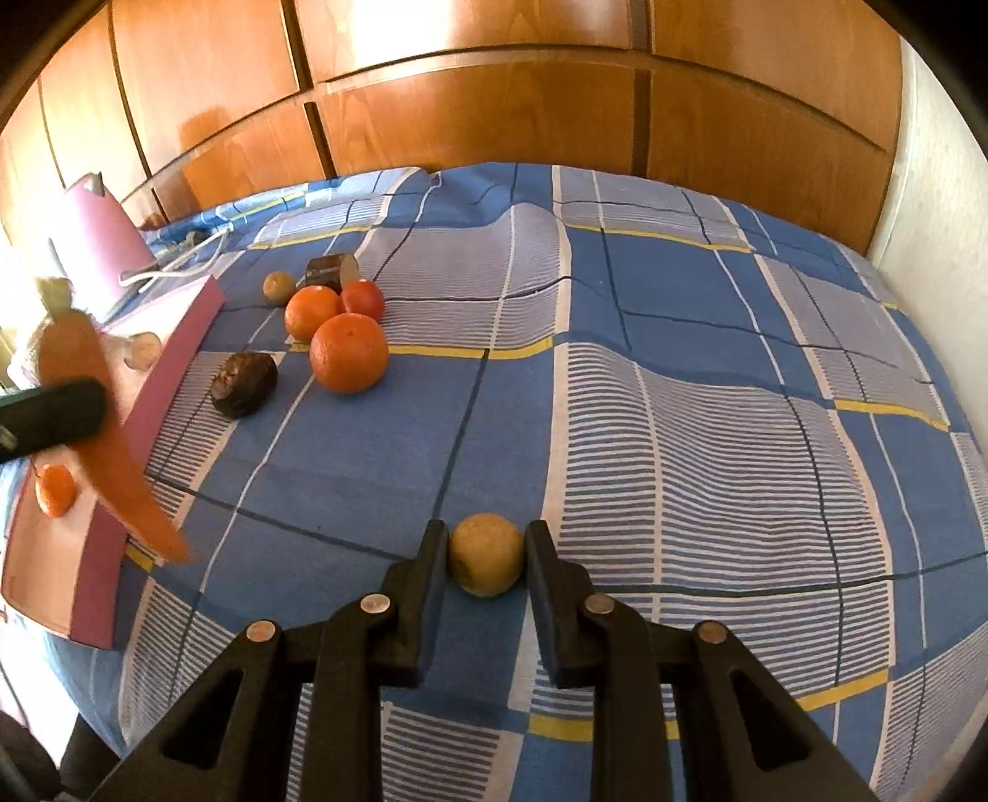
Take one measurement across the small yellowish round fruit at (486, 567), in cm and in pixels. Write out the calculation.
Actual span ≈ 2.7 cm
Edges: (486, 512), (486, 598)
Span in the image = 598 − 512 = 86 px
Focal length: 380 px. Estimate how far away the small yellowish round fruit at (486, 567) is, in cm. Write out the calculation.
Depth = focal length × actual span / span in the image = 380 × 2.7 / 86 = 11.9 cm
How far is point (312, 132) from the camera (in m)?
0.338
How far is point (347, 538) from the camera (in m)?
0.133
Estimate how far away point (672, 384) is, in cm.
16.6
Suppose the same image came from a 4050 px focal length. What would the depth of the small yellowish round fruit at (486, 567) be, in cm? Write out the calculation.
Depth = focal length × actual span / span in the image = 4050 × 2.7 / 86 = 127.2 cm
